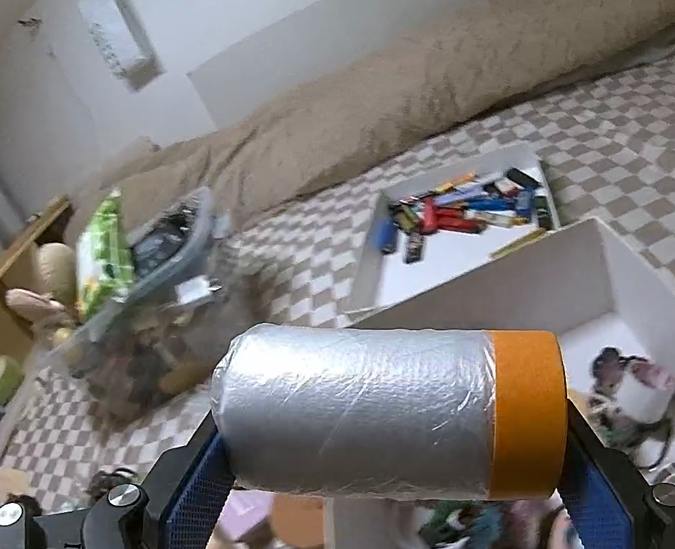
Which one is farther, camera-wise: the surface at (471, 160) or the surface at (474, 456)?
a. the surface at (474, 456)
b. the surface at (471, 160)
b

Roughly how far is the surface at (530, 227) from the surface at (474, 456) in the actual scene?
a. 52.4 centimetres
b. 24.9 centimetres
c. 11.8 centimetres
a

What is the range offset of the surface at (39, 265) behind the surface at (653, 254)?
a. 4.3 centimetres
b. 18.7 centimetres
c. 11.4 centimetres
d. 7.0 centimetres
b

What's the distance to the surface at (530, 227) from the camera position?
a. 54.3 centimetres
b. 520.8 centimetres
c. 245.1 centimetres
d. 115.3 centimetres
a

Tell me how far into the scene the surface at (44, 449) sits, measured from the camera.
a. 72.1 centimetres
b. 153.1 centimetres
a

